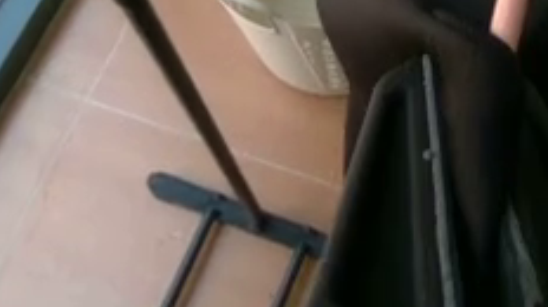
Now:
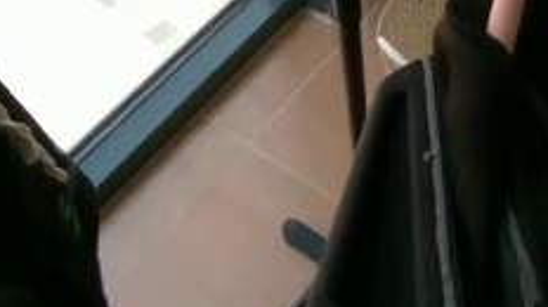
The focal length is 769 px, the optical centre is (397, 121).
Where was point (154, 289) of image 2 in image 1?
[24, 286]
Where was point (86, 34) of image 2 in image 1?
out of view
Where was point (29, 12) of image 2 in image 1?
out of view
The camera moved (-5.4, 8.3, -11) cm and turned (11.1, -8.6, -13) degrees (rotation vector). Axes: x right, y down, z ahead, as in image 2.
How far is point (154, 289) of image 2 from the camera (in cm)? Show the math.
Match in image 1: (24, 286)
Lens distortion: small
With the camera's turn undone = (24, 286) rotated by (-11.1, 8.6, 13) degrees = (100, 357)
Disparity in y = 357 - 289 = 68 px
Pixels from centre = 357 - 121 = 236 px
Depth = (focal length * move down - pixels from centre * move ahead) / disparity = (769 * 8.3 - 236 * (-11)) / 68 = (6382.7 - (-2596)) / 68 = 8978.7 / 68 = 132.0 cm
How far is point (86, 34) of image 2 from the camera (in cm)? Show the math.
Match in image 1: out of view, so can't triangulate
Depth by eye ≈ 140.6 cm
